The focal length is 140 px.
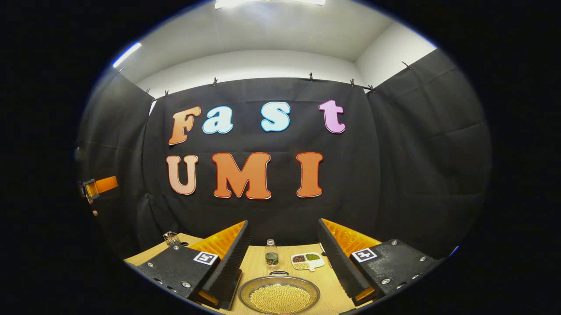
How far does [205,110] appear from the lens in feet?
2.455

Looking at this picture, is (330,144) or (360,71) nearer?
(330,144)

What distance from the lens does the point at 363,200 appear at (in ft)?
2.471

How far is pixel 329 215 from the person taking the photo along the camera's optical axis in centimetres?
73.9

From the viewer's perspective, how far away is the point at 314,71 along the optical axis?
106.8 cm

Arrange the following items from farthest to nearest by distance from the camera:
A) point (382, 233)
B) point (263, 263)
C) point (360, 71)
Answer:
point (360, 71) > point (382, 233) > point (263, 263)

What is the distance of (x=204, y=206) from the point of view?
69.7cm

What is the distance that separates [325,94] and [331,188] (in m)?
0.682

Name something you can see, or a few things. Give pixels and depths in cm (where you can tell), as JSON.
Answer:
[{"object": "pot", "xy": [279, 297]}, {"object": "tabletop", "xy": [259, 262], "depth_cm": 49.5}]

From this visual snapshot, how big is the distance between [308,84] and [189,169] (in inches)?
38.52

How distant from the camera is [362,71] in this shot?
117.8 cm

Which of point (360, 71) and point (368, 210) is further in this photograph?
point (360, 71)

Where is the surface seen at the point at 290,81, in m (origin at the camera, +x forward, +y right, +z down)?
(0.807, 0.065, -0.609)

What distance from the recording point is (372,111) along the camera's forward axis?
0.850m

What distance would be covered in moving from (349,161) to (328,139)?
0.642 ft

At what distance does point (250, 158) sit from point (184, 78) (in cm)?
125.9

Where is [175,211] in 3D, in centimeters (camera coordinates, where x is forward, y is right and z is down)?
(67.1, -69.4, 38.3)

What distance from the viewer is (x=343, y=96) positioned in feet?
2.681
